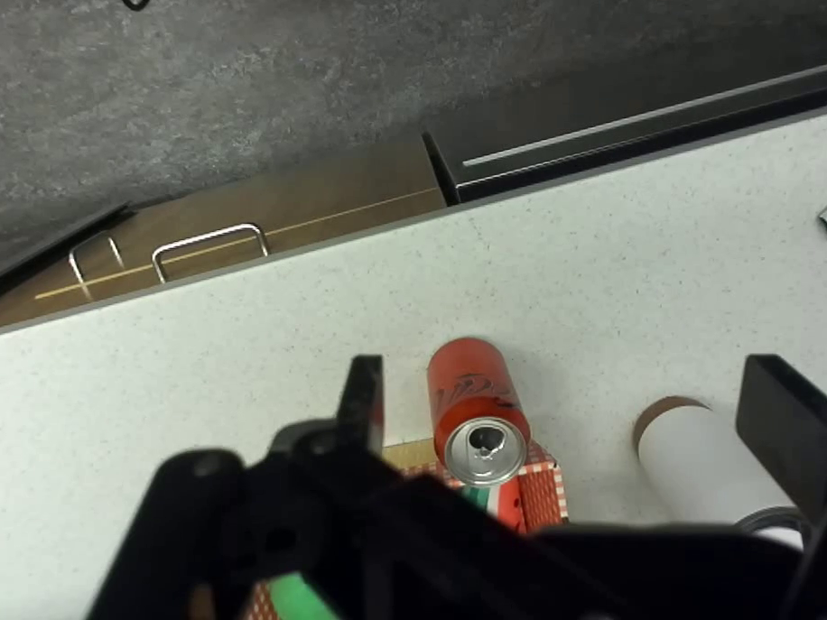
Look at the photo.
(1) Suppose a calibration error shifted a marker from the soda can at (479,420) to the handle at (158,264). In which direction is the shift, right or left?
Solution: left
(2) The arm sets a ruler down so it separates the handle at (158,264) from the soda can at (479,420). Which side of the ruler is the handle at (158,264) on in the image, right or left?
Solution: left
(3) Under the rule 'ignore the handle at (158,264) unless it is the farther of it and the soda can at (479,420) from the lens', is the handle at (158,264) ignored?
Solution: no
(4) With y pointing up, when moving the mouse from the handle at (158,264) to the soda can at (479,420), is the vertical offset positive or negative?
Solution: negative
